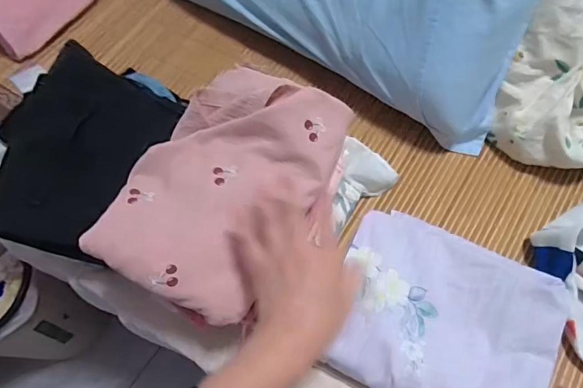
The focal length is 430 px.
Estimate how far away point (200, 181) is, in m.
0.421
